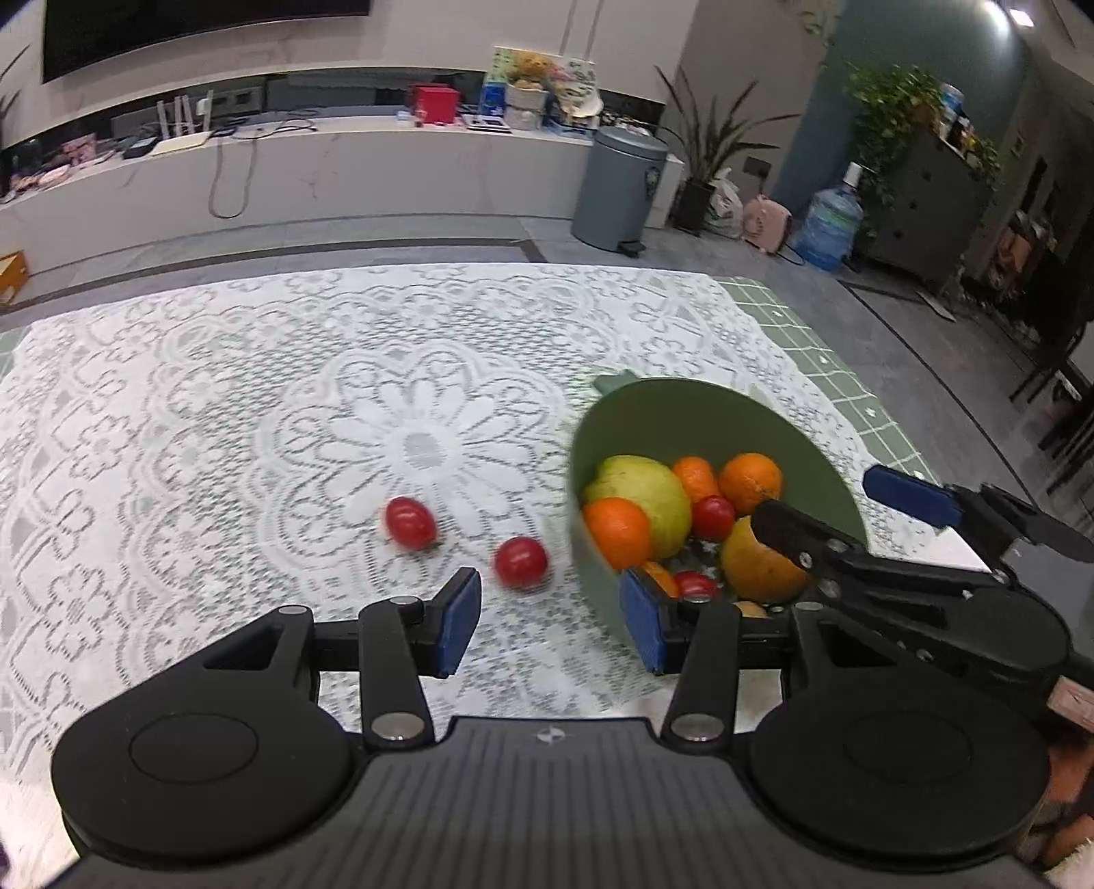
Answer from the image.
Please report the distance between the lens and the red cherry tomato at pixel (x=411, y=526).
About 286 mm.
How much jaw opening does the red cherry tomato at pixel (x=411, y=526) require?
About 27 mm.
What depth does the camera see the grey bin at?
About 1415 mm.
